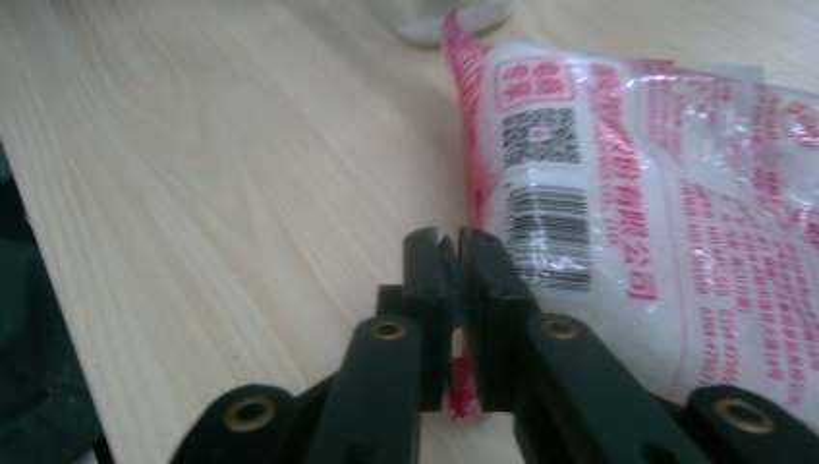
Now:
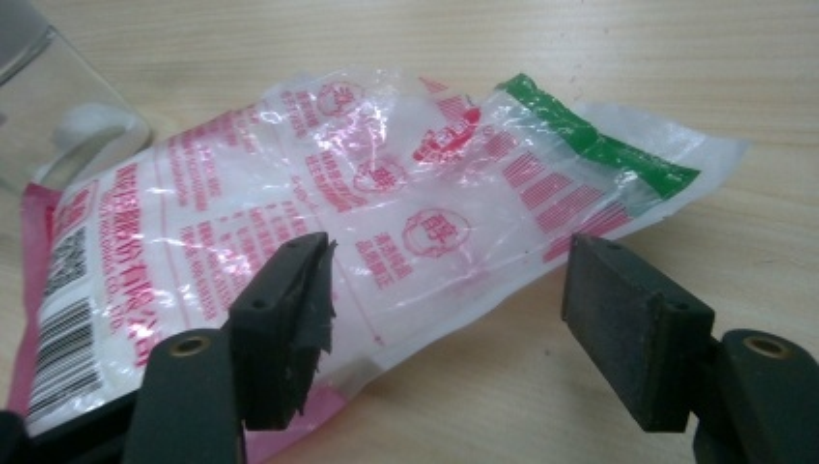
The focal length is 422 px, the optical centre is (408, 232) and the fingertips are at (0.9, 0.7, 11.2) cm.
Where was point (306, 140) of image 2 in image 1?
[760, 147]
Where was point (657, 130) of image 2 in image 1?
out of view
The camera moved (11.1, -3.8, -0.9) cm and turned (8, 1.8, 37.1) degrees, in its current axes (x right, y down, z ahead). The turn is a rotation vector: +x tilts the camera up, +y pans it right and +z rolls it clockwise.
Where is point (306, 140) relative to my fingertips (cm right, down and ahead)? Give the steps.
Same point in image 1: (760, 147)
Lens distortion: small
Corrected for the turn = (760, 147) rotated by (-8, -1.8, -37.1) degrees = (627, 28)
Shift in x = 627 − 306 = 321 px
Pixels from centre = 627 − 408 = 219 px
Depth = (focal length × move right − pixels from centre × move ahead) ÷ shift = (422 × 11.1 − 219 × (-0.9)) ÷ 321 = (4684.2 − (-197.1)) ÷ 321 = 4881.3 ÷ 321 = 15.2 cm
Right of the camera = (x − centre x) × depth ÷ focal length = (306 − 408) × 15.2 ÷ 422 = -3.7 cm
Down from the camera = (y − centre y) × depth ÷ focal length = (140 − 232) × 15.2 ÷ 422 = -3.3 cm
From the fingertips = (right, down, depth) − fingertips = (-3.7, -3.3, 15.2) − (0.9, 0.7, 11.2) = (-4.6, -4.0, 4.0) cm
If I closed now, would that point be between the fingertips? no
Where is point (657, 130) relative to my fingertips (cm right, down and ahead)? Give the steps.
Same point in image 1: out of view, so can't triangulate
Depth by eye ≈ 12.1 cm
Right of the camera = (x − centre x) × depth ÷ focal length = (657 − 408) × 12.1 ÷ 422 = 7.1 cm
Down from the camera = (y − centre y) × depth ÷ focal length = (130 − 232) × 12.1 ÷ 422 = -2.9 cm
From the fingertips = (right, down, depth) − fingertips = (7.1, -2.9, 12.1) − (0.9, 0.7, 11.2) = (6.2, -3.6, 0.9) cm
If I closed now, would that point be between the fingertips? no
